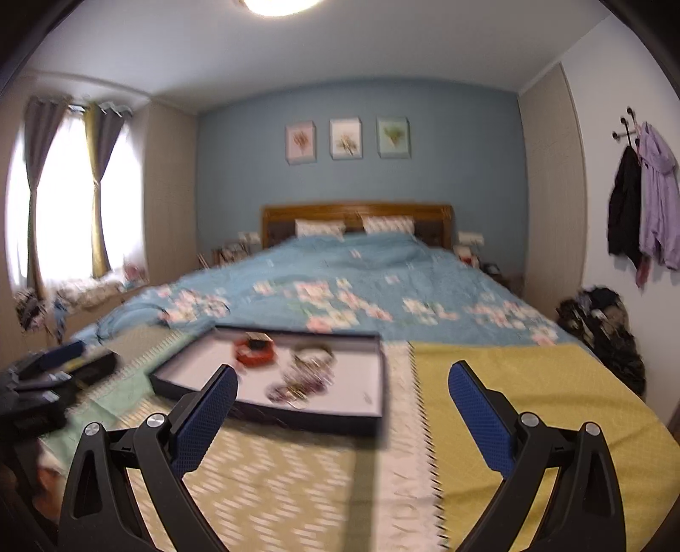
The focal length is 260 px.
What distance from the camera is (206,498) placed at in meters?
0.146

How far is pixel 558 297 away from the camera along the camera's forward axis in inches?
62.42

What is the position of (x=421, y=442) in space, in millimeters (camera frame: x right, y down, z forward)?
(79, 147, 220)

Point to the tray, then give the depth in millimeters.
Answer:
(297,418), 235 millimeters

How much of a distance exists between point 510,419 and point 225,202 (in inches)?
119.51

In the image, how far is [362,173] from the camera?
2260 mm

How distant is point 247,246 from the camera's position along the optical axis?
104.70 inches

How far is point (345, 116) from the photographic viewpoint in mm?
2120

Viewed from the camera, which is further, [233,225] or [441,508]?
[233,225]

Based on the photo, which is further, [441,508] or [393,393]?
[393,393]

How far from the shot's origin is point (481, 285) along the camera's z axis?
1.096 meters

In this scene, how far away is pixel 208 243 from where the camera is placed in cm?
273.9

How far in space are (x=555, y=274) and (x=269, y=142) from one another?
2978 millimetres

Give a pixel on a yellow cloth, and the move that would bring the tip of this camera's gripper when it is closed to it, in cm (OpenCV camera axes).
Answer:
(531, 403), offset (23.2, 9.8, 10.9)

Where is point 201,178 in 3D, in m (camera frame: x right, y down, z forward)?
(-1.654, -1.369, 2.542)

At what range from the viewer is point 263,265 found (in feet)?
4.910

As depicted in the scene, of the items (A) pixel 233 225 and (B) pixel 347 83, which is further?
(A) pixel 233 225

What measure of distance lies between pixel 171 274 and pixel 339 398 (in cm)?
279.2

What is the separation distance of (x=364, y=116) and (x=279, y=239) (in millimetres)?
1490
